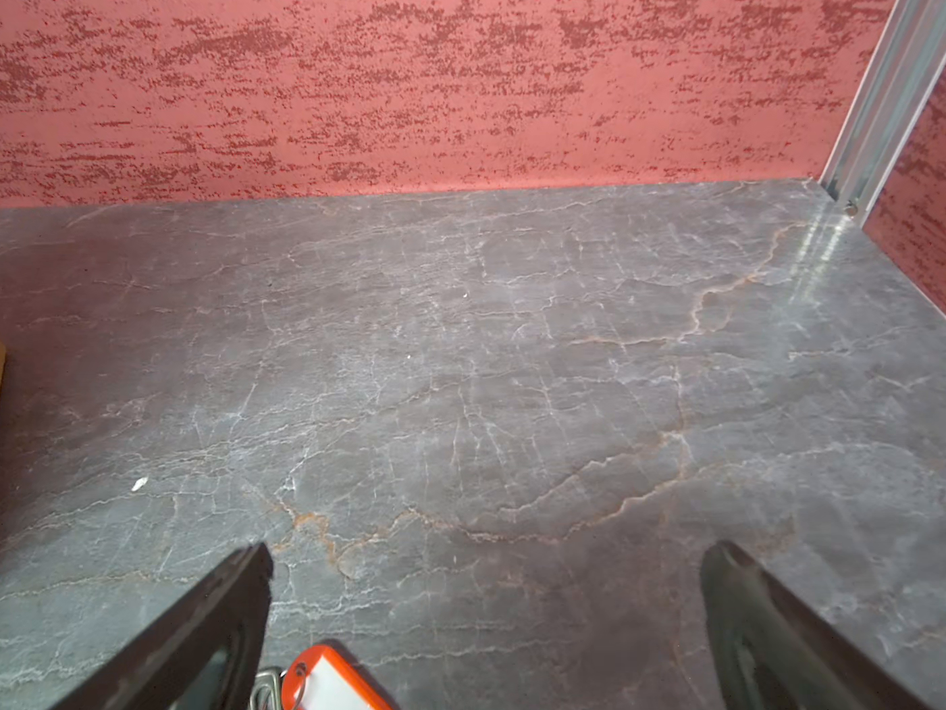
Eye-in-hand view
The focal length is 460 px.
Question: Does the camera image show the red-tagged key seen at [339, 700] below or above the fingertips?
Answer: Below.

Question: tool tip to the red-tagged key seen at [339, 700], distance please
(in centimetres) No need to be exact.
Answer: 11 centimetres.

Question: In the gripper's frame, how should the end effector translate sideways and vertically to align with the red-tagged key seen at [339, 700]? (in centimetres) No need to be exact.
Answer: Left: 5 centimetres, down: 10 centimetres.

